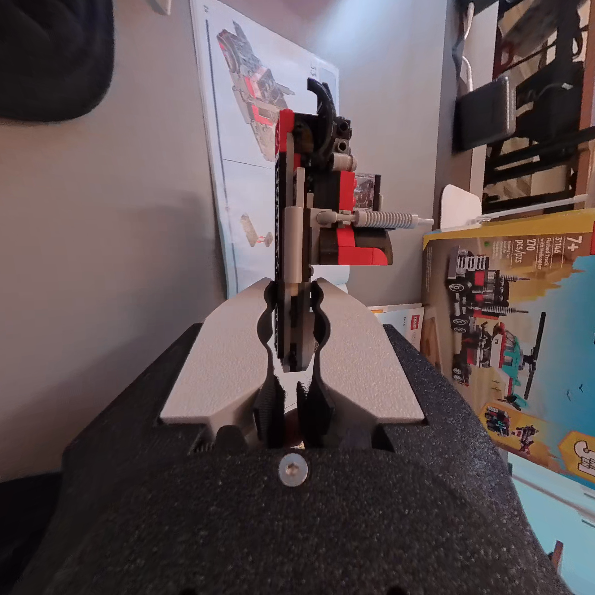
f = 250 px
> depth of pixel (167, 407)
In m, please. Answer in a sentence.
Pixel (167, 407) has a depth from the camera of 0.065 m.
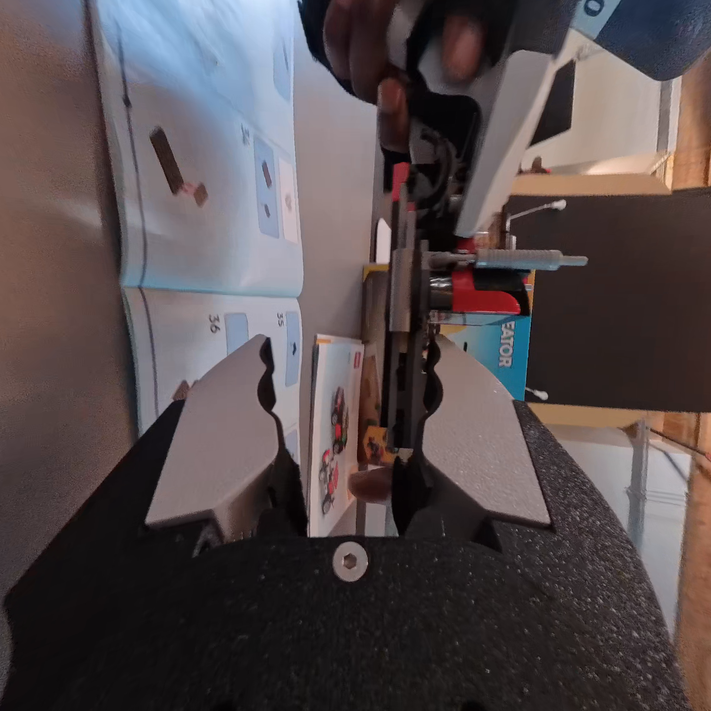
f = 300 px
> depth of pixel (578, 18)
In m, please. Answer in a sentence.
Pixel (578, 18) has a depth from the camera of 0.150 m.
